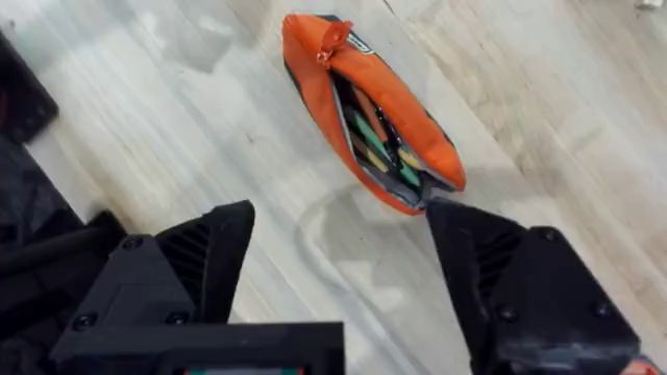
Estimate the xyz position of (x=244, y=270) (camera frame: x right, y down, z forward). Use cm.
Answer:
(-11.2, 10.5, 45.4)

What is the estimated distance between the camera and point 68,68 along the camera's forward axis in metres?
0.46

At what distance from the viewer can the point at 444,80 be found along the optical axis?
0.40 m

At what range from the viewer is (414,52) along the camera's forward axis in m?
0.41

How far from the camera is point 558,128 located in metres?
0.39

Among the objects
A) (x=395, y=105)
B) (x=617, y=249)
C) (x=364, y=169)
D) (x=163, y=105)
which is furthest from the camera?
(x=163, y=105)

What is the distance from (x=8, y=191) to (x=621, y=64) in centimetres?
205.0

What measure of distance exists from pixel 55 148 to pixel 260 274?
0.992 ft

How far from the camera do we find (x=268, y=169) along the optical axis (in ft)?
1.44

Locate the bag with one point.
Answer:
(369,109)

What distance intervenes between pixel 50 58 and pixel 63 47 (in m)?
0.02

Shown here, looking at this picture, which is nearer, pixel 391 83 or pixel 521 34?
pixel 391 83

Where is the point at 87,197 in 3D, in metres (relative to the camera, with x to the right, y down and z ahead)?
(-0.314, 0.019, 0.475)

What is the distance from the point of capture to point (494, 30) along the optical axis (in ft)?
1.29

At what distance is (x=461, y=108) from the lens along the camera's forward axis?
1.323ft

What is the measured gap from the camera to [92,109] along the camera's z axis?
0.46 m

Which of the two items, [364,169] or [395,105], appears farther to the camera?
[364,169]

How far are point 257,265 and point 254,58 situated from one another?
0.783 ft
